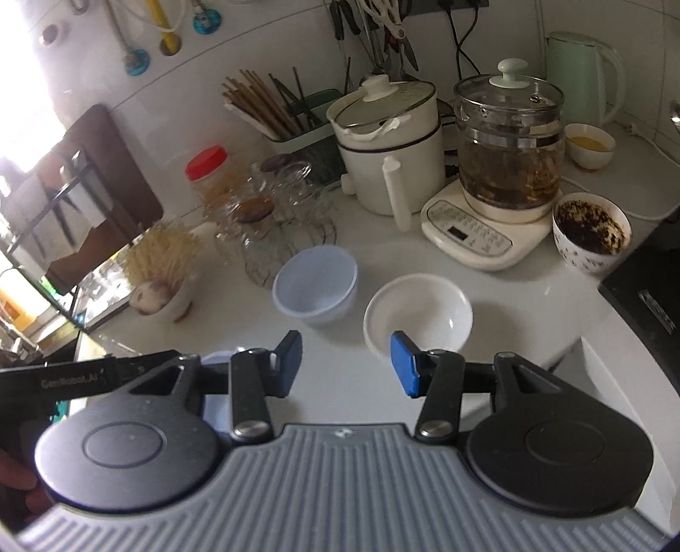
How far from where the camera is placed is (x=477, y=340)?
1.101 ft

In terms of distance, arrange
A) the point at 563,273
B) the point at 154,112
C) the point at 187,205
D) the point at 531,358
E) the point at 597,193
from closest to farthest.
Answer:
1. the point at 531,358
2. the point at 563,273
3. the point at 597,193
4. the point at 154,112
5. the point at 187,205

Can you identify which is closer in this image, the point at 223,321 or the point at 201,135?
the point at 223,321

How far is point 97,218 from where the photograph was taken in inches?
17.58

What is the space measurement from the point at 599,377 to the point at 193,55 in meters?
0.822

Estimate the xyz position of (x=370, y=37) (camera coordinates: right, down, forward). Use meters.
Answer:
(0.048, -0.400, 0.457)

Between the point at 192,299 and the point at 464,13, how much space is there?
868 mm

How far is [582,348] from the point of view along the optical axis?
289 mm

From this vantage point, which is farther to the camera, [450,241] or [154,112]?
[154,112]

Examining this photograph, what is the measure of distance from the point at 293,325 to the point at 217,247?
0.588 ft

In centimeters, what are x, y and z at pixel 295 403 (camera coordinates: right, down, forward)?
(-5.7, 17.0, 34.6)

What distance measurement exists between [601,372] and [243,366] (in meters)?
0.391

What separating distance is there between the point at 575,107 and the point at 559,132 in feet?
1.140

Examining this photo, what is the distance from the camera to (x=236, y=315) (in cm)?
47.1

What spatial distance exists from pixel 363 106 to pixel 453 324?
32.4 centimetres

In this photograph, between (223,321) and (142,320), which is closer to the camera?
(223,321)

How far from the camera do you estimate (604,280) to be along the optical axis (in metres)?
0.308

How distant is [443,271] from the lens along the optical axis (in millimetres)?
416

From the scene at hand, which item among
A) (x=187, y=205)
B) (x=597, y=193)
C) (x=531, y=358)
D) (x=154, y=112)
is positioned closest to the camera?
(x=531, y=358)

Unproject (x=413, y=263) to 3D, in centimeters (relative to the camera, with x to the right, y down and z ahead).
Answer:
(9.9, 0.4, 44.1)

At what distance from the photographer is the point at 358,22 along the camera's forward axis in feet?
1.527

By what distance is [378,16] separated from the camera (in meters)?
0.409

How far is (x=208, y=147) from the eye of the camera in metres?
0.586
